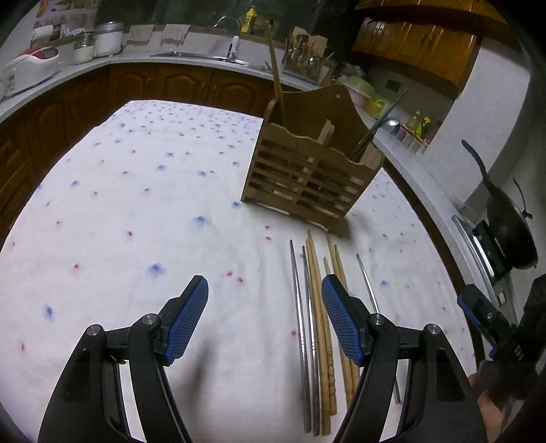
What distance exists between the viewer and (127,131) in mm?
316

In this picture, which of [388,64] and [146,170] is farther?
[388,64]

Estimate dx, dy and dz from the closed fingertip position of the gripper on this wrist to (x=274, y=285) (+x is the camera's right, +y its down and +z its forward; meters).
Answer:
(0.012, 0.029, 0.081)

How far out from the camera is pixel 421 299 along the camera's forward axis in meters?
0.26

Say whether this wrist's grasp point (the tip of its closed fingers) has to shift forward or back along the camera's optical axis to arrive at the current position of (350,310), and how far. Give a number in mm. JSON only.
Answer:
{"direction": "back", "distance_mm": 50}

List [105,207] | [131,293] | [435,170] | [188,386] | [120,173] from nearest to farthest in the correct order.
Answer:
[188,386] → [131,293] → [105,207] → [120,173] → [435,170]

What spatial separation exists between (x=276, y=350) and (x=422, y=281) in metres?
0.30

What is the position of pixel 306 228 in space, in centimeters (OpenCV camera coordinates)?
(6.0, 0.7, 28.5)

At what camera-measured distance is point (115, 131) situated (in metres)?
0.30

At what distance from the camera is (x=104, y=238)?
0.18 meters

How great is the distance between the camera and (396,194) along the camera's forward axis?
1.569ft

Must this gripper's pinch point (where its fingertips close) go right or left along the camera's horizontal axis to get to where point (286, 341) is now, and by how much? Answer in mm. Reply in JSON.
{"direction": "right", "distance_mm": 22}

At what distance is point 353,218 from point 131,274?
1.091 feet

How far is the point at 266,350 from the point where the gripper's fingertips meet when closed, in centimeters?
8.5

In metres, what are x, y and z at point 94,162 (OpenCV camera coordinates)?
(-0.261, -0.095, 0.237)

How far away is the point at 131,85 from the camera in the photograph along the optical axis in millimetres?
890

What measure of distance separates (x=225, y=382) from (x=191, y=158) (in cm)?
30.5

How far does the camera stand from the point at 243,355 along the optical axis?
6.12 inches

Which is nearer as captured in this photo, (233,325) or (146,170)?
(233,325)

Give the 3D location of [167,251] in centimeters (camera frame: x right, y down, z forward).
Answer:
(-9.7, 2.8, 19.9)

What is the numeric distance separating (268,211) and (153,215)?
0.488 ft

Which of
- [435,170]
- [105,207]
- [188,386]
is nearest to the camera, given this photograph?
[188,386]

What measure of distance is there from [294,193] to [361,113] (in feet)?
3.90

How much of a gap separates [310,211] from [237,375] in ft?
0.70

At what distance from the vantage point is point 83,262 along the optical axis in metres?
0.15

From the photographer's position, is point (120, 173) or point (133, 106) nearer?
point (120, 173)

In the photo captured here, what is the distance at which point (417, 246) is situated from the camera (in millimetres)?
352
